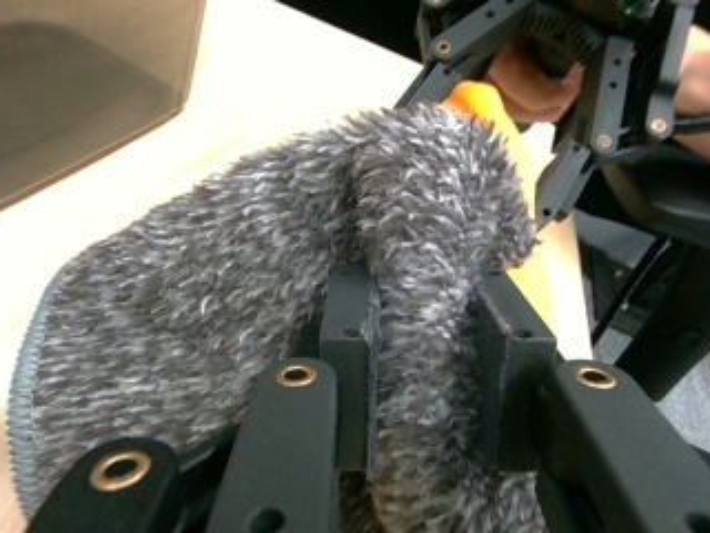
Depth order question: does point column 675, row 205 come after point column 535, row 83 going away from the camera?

yes

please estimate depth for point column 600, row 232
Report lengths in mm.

1520 mm

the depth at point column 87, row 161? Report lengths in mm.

246 mm

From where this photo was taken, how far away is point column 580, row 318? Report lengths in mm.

285 mm

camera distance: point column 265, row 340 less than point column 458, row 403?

no

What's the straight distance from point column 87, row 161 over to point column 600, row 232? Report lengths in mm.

1576 mm

